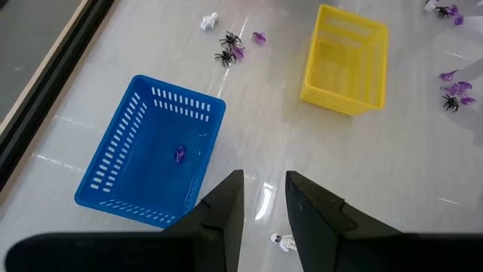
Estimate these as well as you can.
If I drag the translucent purple blob seen at column 259, row 36 straight away from the black spider seen at column 451, row 100, which way does it move in the image, left or right?
Left
A list of the two items meant to run from left to right was accidentally written right to left. Which item heads that mistaken list, the translucent purple blob seen at column 259, row 36 or the black spider seen at column 451, row 100?
The black spider
Would turning the camera right swing it toward or away from the blue basket seen at column 138, row 186?
Away from
If the picture were flipped upside down, would the white skeleton seen at column 284, row 240 be below the translucent purple blob seen at column 259, row 36?
No
